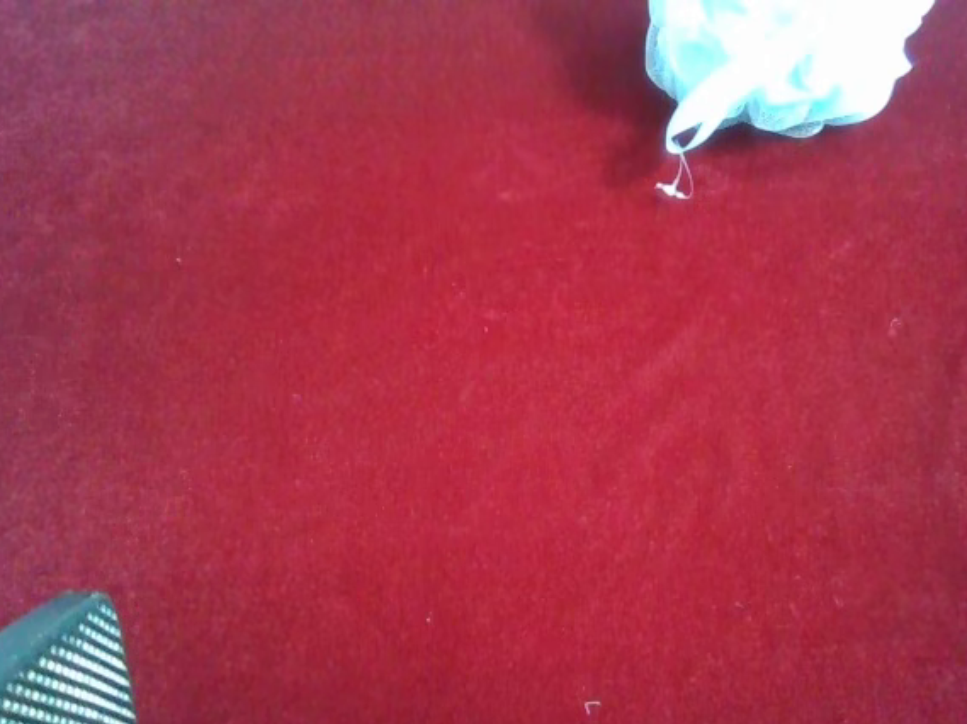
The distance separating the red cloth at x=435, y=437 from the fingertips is 0.299 m.
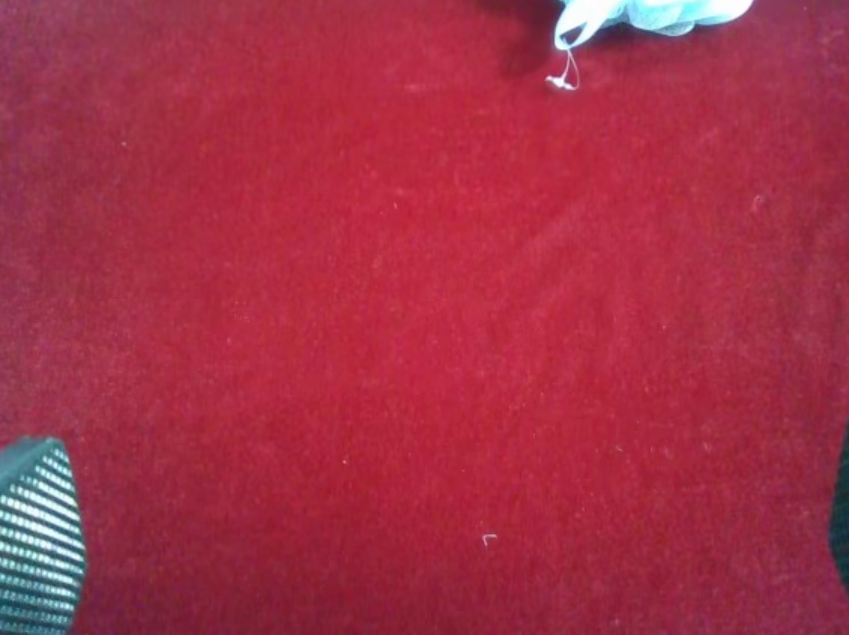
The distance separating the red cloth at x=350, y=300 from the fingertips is 0.299 m.
